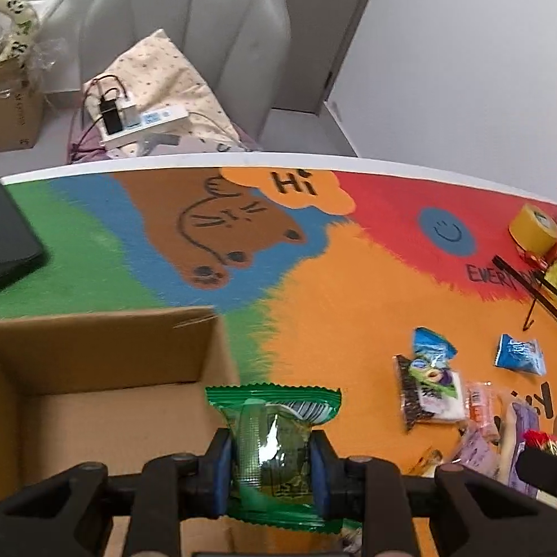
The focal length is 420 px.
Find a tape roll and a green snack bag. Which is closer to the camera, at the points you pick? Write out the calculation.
Tape roll: pixel (534, 231), depth ≈ 54.6 cm
Green snack bag: pixel (271, 420), depth ≈ 14.0 cm
Depths: 14.0 < 54.6
Closer: green snack bag
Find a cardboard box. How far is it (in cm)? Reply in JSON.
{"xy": [61, 392], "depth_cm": 29.0}
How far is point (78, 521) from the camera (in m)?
0.07
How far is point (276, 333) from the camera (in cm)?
38.1
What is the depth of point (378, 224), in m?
0.50
